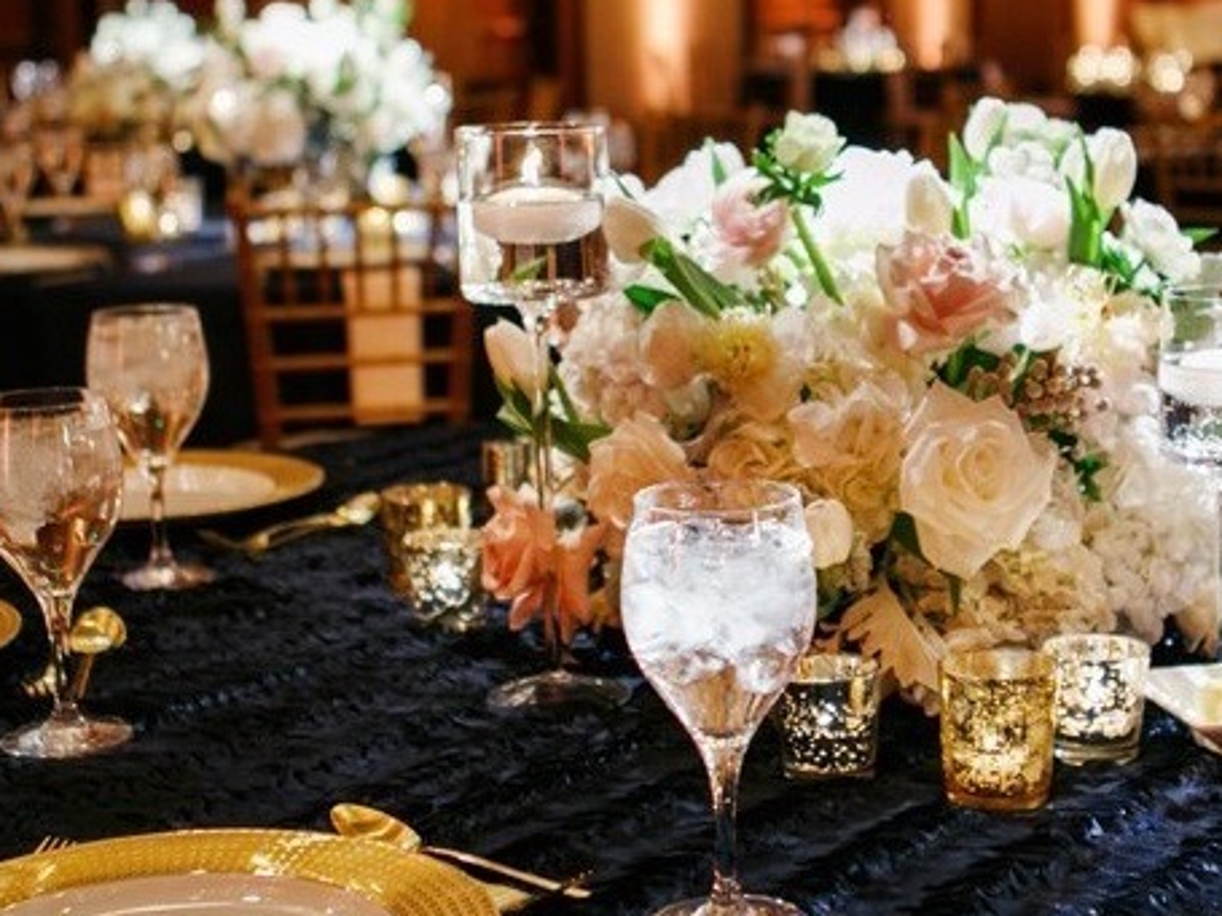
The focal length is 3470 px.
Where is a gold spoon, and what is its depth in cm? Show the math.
Position in the image: (412, 839)
Edges: (329, 812), (586, 895)
Apparent span = √((586 − 329)² + (895 − 812)²) = 270 px
Physical span ≈ 13.5 cm
Distance = focal length × physical span / apparent span = 3470 × 13.5 / 270 = 173.5 cm
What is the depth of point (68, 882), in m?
1.641
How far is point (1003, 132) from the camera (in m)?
2.036
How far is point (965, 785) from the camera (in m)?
1.776
